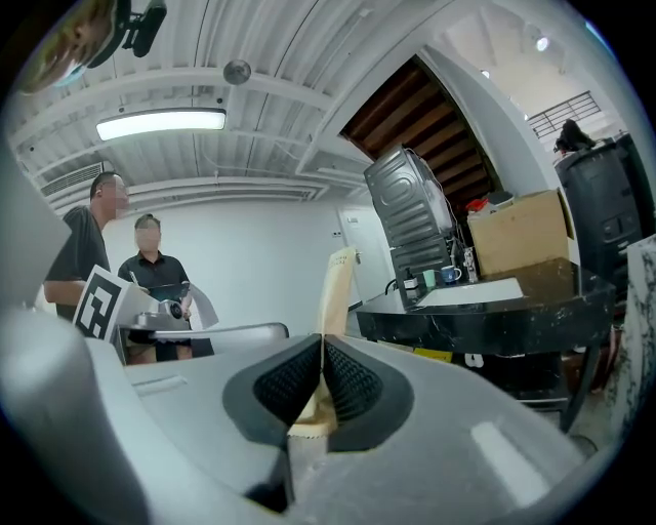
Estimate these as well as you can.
camera distance difference the spot at [324, 211] vs the spot at [299, 304]: 2.2 ft
estimated depth of the spot at [318, 271]: 8.4 ft
deeper of the spot at [324, 128] and the spot at [435, 260]: the spot at [324, 128]
distance the spot at [435, 260] to the spot at [299, 304]: 6.1 ft
camera range to the spot at [335, 228]: 9.8 ft
depth to the spot at [243, 247]: 6.7 ft
